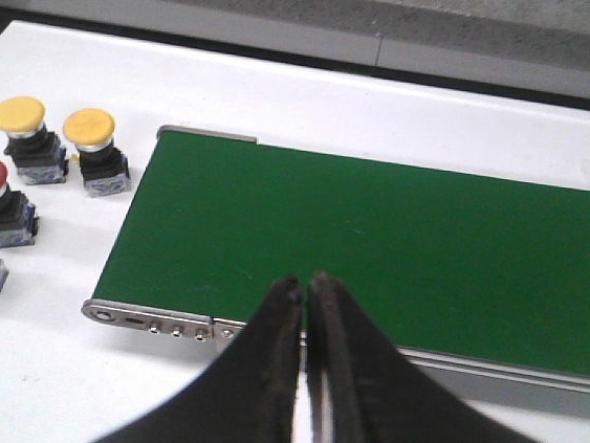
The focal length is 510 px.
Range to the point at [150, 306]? 31.9 cm
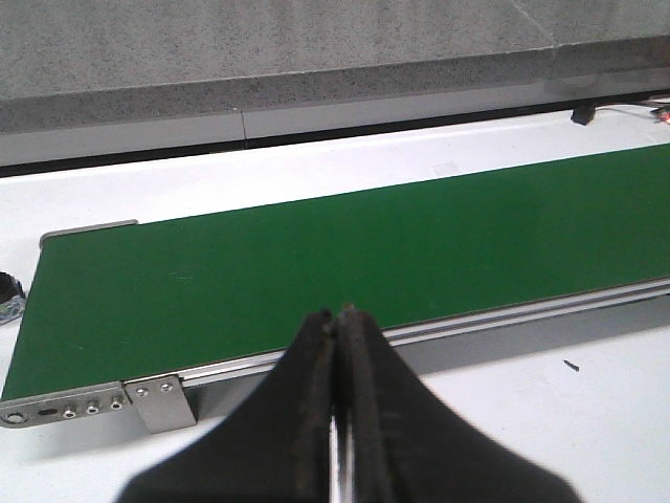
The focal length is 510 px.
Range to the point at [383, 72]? 57.9 cm
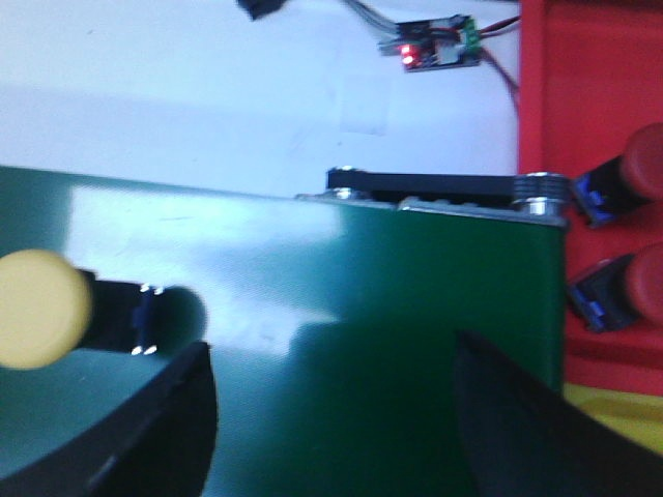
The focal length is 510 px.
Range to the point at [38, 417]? 22.3 cm
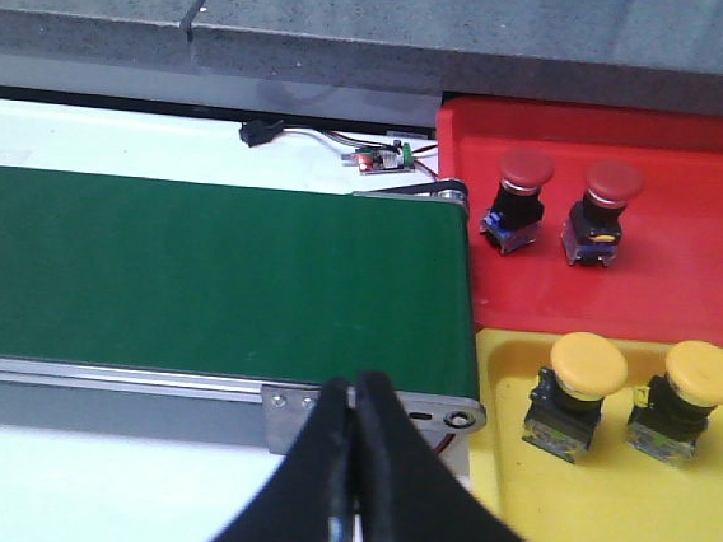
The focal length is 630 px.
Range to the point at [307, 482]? 7.8 cm
